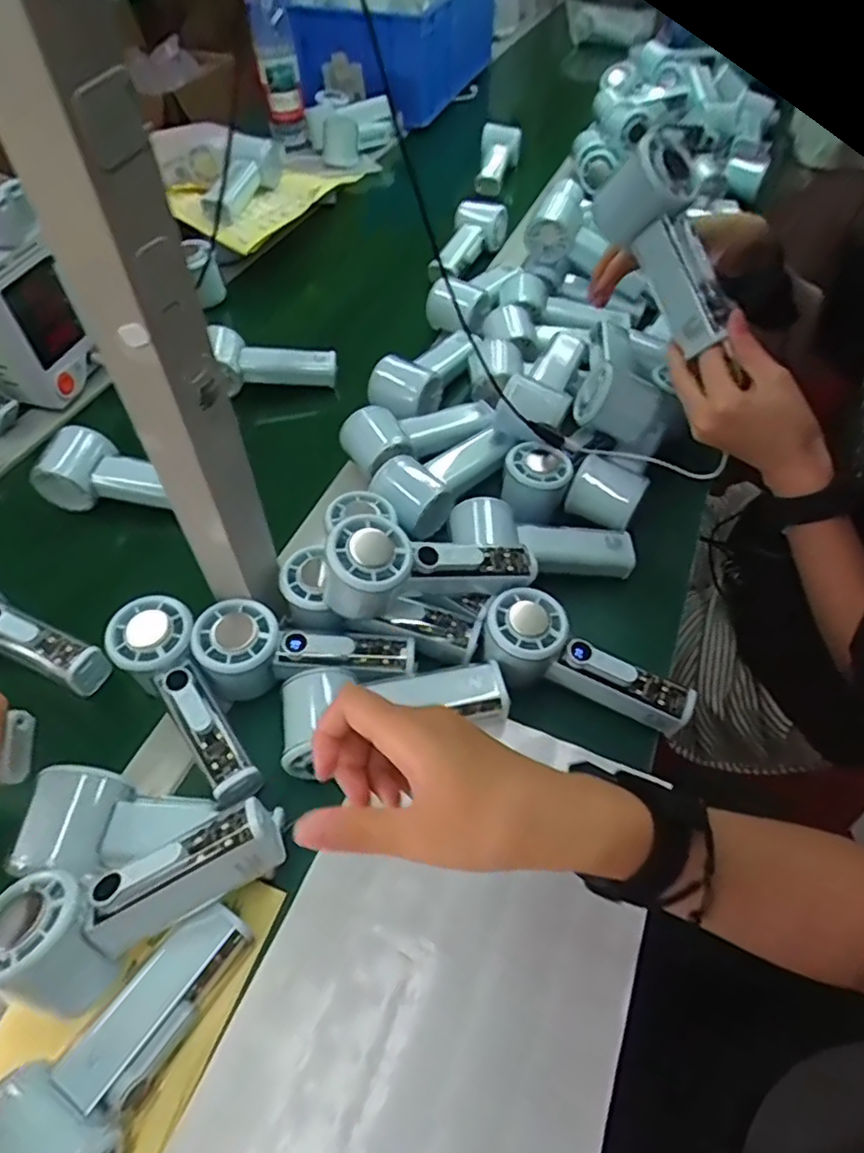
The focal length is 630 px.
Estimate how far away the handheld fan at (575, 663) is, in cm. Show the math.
Edges: (485, 610), (674, 736)
True span ≈ 16.5 cm
Span in pixels = √((674 − 485)² + (736 − 610)²) = 227 px
Distance = focal length × true span / span in pixels = 630 × 16.5 / 227 = 45.8 cm
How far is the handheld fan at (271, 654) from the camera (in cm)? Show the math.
Edges: (205, 675), (412, 641)
True span ≈ 15.2 cm
Span in pixels = √((412 − 205)² + (675 − 641)²) = 210 px
Distance = focal length × true span / span in pixels = 630 × 15.2 / 210 = 45.6 cm
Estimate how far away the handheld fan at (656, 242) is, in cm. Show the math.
Edges: (614, 172), (725, 336)
True span ≈ 15.4 cm
Span in pixels = √((725 − 614)² + (336 − 172)²) = 198 px
Distance = focal length × true span / span in pixels = 630 × 15.4 / 198 = 49.0 cm
